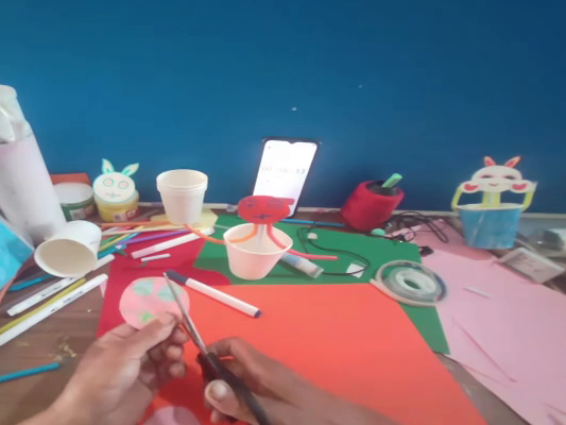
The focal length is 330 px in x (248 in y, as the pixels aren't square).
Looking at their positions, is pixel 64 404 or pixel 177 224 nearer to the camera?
pixel 64 404

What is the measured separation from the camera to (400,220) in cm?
60.1

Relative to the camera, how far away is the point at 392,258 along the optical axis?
50.7cm

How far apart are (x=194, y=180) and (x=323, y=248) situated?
0.732 feet

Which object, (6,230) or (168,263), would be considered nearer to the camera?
(6,230)

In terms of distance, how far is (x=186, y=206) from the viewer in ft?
1.489

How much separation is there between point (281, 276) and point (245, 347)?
0.174m

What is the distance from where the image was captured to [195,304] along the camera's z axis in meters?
0.360

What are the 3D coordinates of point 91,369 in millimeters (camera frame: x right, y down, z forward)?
(-127, 142, 197)

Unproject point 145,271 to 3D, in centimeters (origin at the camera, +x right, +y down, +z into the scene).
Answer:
(-16.9, 9.7, 38.6)

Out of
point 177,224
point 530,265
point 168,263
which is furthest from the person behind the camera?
point 530,265

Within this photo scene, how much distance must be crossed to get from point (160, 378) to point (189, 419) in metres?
0.055

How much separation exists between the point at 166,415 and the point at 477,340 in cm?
34.1

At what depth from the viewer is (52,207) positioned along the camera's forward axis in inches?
14.37

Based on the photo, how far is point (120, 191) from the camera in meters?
0.433

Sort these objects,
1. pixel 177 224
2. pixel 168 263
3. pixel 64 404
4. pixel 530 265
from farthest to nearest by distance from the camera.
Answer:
pixel 530 265, pixel 177 224, pixel 168 263, pixel 64 404

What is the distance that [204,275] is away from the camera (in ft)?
1.326

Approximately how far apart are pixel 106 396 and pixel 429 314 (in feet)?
1.206

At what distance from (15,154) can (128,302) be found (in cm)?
23.2

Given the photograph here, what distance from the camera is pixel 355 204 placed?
1.790ft

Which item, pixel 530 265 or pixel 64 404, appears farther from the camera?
pixel 530 265

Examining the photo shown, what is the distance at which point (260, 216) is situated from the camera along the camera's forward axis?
34.6 centimetres

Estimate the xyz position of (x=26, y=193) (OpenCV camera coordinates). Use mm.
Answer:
(-288, -30, 320)
